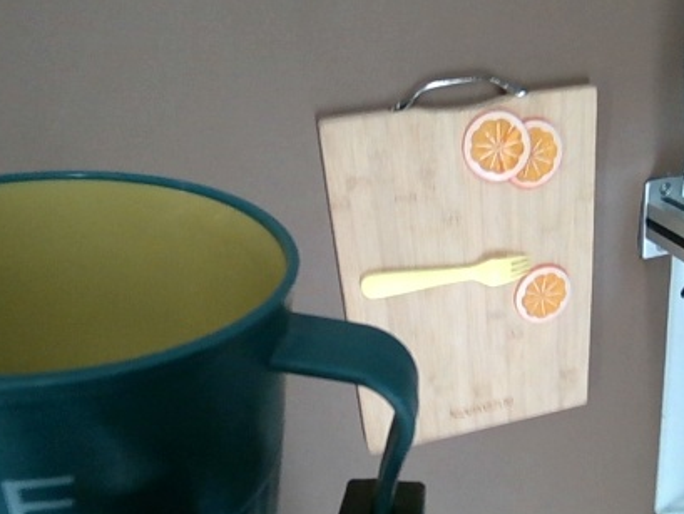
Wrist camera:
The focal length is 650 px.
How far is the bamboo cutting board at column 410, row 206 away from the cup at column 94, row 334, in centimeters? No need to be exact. About 42 centimeters
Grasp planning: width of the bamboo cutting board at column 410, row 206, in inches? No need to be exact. About 9 inches
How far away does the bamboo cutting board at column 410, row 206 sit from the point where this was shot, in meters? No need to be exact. About 0.55 meters
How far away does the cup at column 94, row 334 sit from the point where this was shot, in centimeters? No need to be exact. About 15 centimeters
